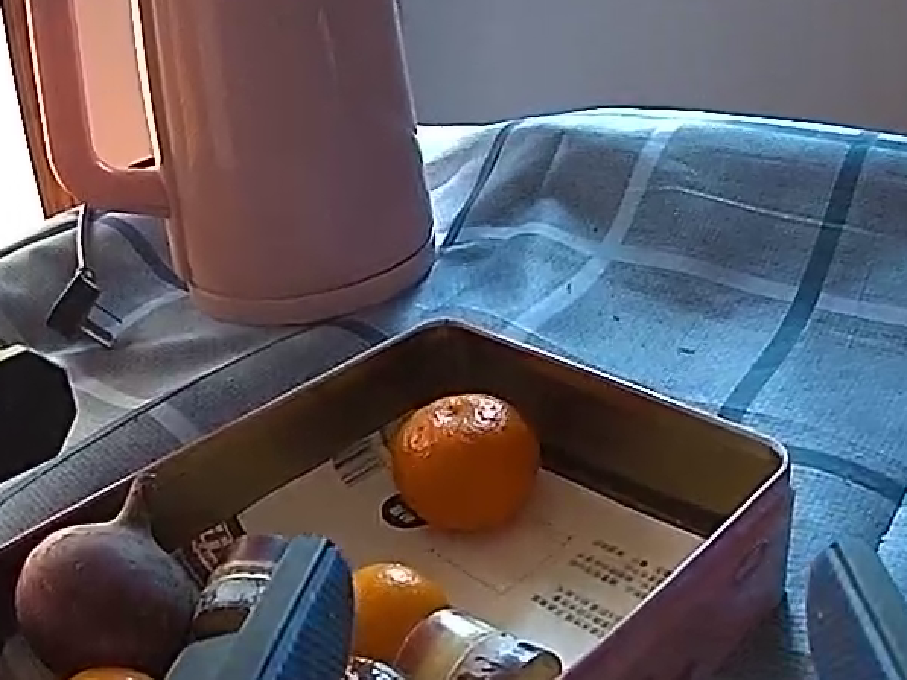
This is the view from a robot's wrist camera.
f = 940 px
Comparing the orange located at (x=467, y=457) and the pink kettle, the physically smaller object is the orange.
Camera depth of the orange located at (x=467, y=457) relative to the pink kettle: closer.
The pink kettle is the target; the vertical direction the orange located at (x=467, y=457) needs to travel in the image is up.
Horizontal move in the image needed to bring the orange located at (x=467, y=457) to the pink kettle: left.
